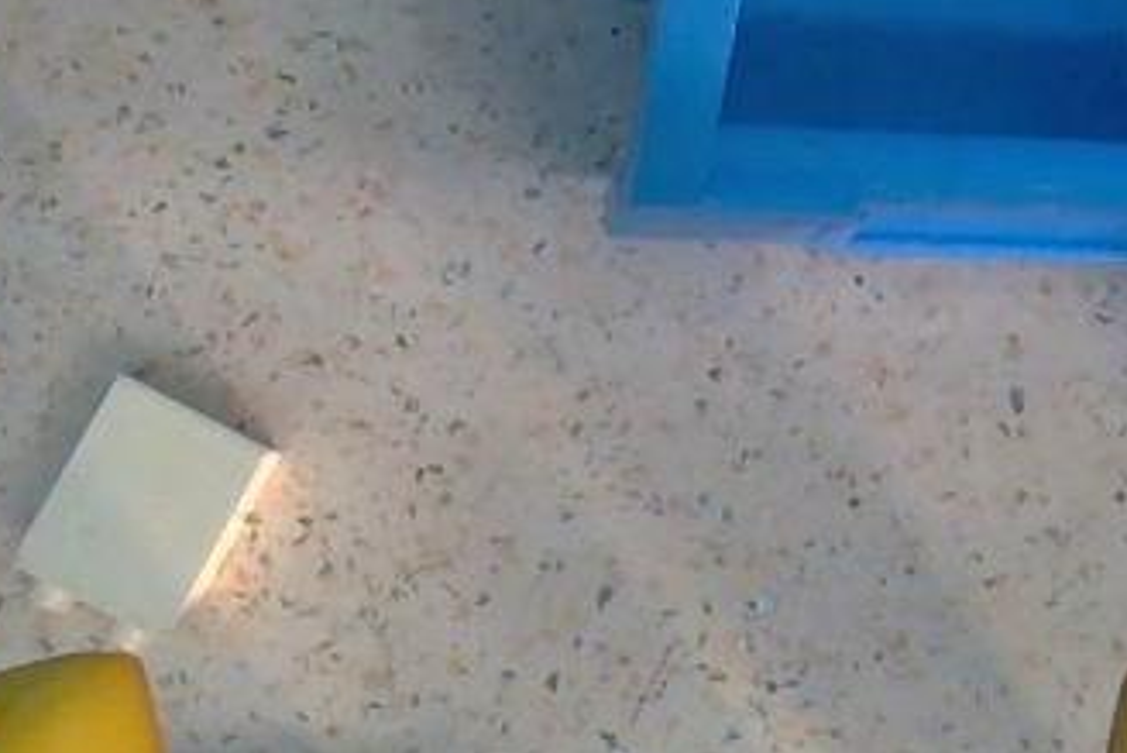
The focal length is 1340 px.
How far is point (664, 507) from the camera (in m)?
0.267
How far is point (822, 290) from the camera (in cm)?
27.8
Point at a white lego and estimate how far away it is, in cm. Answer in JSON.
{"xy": [142, 517], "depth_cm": 24.0}
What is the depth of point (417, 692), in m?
0.254
